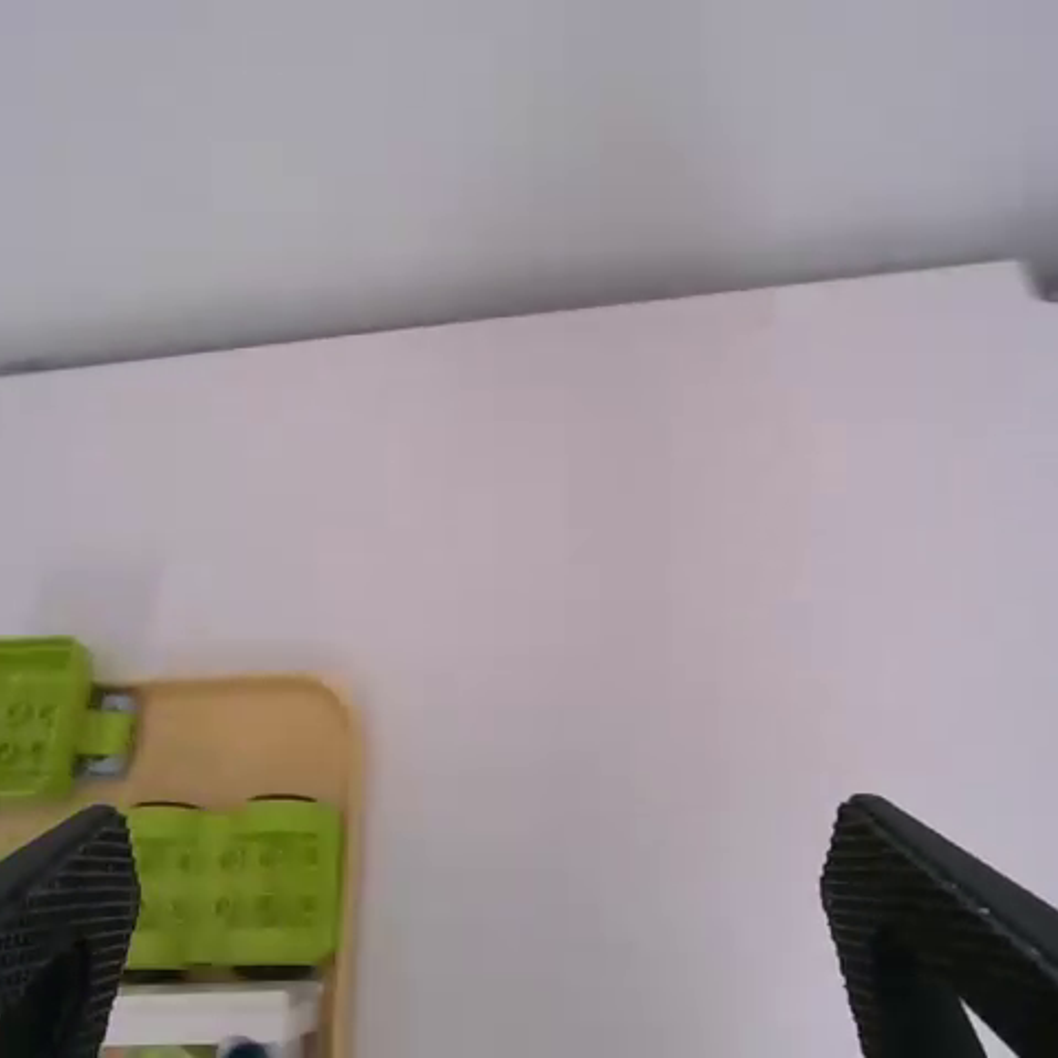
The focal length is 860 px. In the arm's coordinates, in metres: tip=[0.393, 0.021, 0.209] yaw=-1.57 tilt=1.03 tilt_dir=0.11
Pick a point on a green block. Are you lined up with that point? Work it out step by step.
Green block: pixel (241, 889)
Going straight down, the gripper lands at: (605, 1005)
Gap right in the image ~ -0.127 m
Gap up in the image ~ 0.037 m
Image right, in the arm's axes = (cos(yaw), sin(yaw)) = (cos(-1.57), sin(-1.57)) = (0.001, -1.000)
Image up, in the arm's axes = (-sin(yaw), cos(yaw)) = (1.000, 0.001)
Move = gap right * image right + gap up * image up = -0.127 * (0.001, -1.000) + 0.037 * (1.000, 0.001) = (0.037, 0.127) m
Goal = tip + move = (0.393, 0.021) + (0.037, 0.127) = (0.430, 0.148) m
Length of the move = sqrt(0.037**2 + 0.127**2) = 0.132 m
Lined up (within 0.02 m)? 0.132 >= 0.02, so no
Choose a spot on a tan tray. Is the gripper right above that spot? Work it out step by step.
Tan tray: pixel (331, 761)
Going straight down, the gripper lands at: (605, 1005)
Gap right in the image ~ -0.103 m
Gap up in the image ~ 0.088 m
Image right, in the arm's axes = (cos(yaw), sin(yaw)) = (cos(-1.57), sin(-1.57)) = (0.001, -1.000)
Image up, in the arm's axes = (-sin(yaw), cos(yaw)) = (1.000, 0.001)
Move = gap right * image right + gap up * image up = -0.103 * (0.001, -1.000) + 0.088 * (1.000, 0.001) = (0.088, 0.103) m
Goal = tip + move = (0.393, 0.021) + (0.088, 0.103) = (0.481, 0.124) m
Length of the move = sqrt(0.088**2 + 0.103**2) = 0.135 m
Lined up (within 0.02 m)? 0.135 >= 0.02, so no
